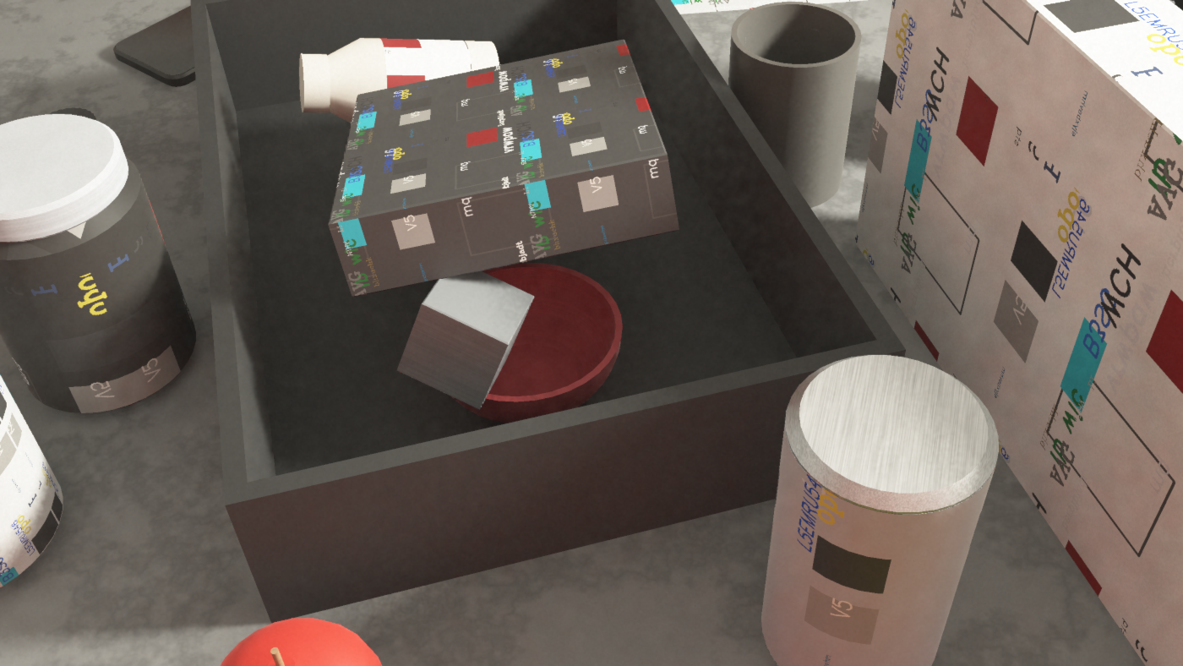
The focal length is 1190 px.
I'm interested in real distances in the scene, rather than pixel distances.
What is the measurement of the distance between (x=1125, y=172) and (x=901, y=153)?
16.2cm

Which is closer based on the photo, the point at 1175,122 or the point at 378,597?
the point at 1175,122

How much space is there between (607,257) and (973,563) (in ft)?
0.790

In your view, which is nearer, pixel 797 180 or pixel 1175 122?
pixel 1175 122

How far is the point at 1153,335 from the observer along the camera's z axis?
0.398 meters

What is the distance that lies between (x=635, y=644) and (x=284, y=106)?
0.429 metres

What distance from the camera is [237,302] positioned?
51.7cm

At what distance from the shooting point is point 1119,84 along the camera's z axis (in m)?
0.390

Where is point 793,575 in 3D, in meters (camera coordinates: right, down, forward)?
(0.068, 0.082, 0.402)

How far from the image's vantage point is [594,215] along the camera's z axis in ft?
1.564

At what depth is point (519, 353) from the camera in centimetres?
56.4

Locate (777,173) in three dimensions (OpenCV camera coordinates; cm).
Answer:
(8.5, -7.3, 54.7)

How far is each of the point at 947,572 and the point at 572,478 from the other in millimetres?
145

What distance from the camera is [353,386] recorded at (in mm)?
557

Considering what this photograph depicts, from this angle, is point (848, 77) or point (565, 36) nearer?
point (848, 77)

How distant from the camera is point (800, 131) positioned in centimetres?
61.1

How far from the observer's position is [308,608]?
46.9 cm
